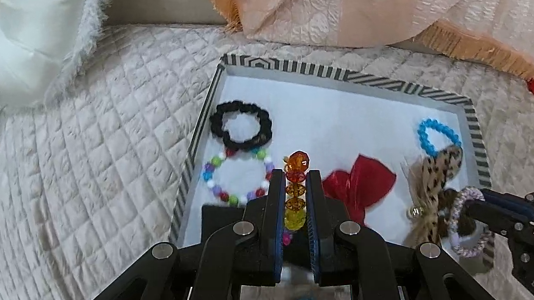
### Using pixel coordinates with the origin at the top-left corner, does the red satin bow at x=368, y=182 have a smaller x value than the black scrunchie at x=265, y=134?
A: yes
B: no
B: no

### Exchanging the black scrunchie at x=265, y=134 with the red satin bow at x=368, y=182, does the black scrunchie at x=265, y=134 travel toward the image's right or left side?
A: right
B: left
A: right

